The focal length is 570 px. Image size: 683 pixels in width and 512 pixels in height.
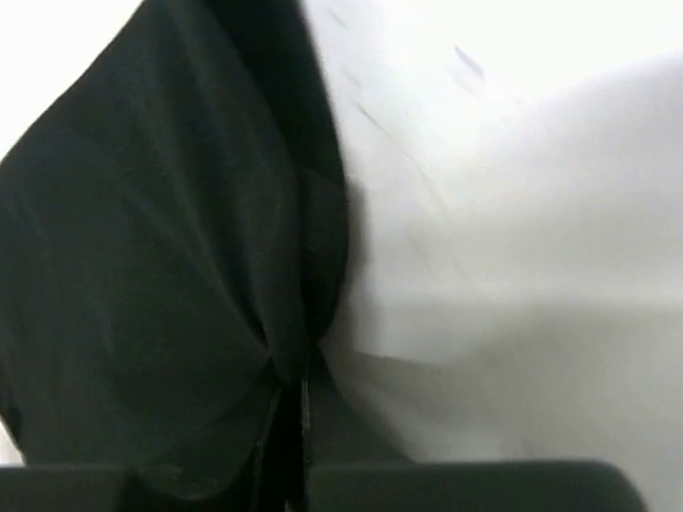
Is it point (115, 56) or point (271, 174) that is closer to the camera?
point (271, 174)

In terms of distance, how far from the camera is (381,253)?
12.8 centimetres

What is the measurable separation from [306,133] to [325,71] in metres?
0.01

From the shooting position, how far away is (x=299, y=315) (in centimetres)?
13.8

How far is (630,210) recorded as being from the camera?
91 millimetres

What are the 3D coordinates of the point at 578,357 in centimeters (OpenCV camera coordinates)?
(4.3, 1.8, 10.2)

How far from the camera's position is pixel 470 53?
0.10 metres

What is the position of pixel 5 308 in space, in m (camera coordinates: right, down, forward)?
(-0.173, 0.027, 0.281)

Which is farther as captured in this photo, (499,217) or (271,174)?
(271,174)

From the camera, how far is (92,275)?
0.686ft

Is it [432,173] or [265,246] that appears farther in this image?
[265,246]

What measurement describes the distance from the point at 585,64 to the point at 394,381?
0.258 ft

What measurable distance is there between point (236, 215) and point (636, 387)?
0.321 ft

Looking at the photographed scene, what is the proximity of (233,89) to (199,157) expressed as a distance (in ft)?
0.07

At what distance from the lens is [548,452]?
0.11m

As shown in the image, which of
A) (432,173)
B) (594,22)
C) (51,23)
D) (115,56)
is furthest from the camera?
(51,23)

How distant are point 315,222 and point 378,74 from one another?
0.04 meters

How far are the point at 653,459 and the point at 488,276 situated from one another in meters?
0.04

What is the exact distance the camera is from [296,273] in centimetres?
13.7

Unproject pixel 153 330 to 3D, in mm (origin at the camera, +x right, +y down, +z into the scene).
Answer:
(-63, 25, 186)

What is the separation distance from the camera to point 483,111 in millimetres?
103

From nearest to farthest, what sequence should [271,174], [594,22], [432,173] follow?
1. [594,22]
2. [432,173]
3. [271,174]

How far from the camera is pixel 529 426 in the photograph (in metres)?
0.11
